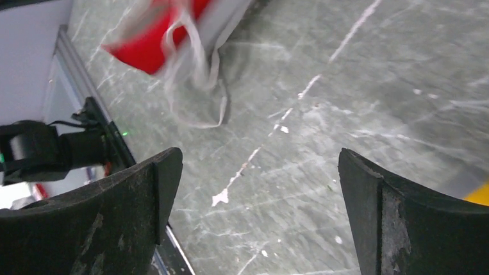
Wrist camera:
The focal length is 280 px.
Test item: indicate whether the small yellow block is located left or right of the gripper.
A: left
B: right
B: right

